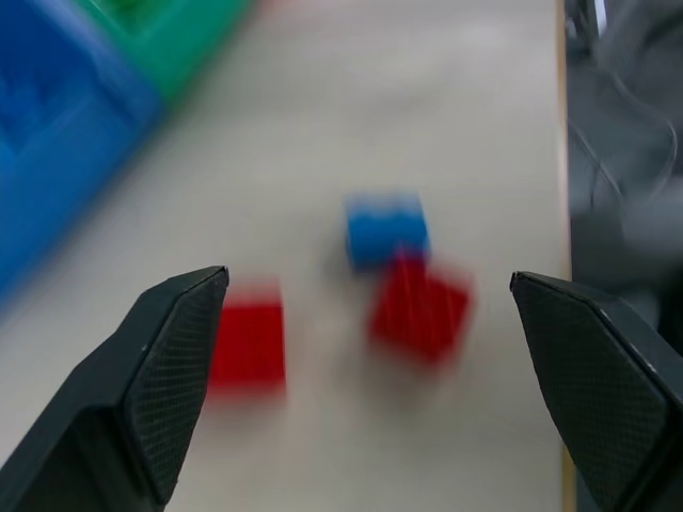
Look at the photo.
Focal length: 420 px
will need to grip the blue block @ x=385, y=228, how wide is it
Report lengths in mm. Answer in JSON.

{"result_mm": 33}

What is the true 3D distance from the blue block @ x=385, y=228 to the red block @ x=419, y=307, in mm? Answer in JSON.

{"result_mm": 40}

